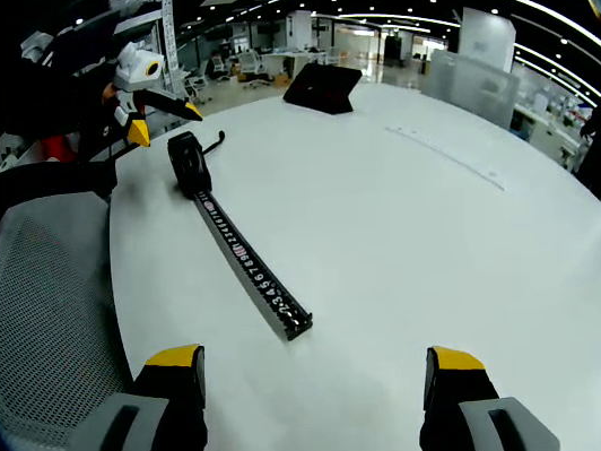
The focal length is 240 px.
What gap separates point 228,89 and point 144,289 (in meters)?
4.370

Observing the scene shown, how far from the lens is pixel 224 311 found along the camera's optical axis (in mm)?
195

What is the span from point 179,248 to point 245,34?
19.143 ft

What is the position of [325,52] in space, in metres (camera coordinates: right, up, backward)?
(0.465, 3.624, -4.036)

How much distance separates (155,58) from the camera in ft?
0.857

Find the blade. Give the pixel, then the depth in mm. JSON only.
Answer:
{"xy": [247, 270], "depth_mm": 213}

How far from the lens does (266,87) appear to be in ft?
11.706

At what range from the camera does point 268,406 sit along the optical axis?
0.136 metres

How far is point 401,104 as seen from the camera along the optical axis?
636 mm

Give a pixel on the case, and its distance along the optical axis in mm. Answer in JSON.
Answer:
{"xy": [189, 161], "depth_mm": 302}

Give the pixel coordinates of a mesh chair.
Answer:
[29,318]

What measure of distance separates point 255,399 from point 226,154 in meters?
0.382

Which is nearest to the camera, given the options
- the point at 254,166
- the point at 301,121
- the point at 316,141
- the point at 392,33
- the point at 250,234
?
the point at 250,234

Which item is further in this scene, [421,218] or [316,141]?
[316,141]

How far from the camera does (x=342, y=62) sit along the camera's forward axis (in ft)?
13.893

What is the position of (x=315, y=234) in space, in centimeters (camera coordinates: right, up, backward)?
(1.6, -1.0, -25.5)

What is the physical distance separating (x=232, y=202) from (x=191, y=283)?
0.123m

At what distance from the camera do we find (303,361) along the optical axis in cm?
16.2

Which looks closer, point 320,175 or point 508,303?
point 508,303

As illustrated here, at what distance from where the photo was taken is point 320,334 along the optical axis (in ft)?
0.581
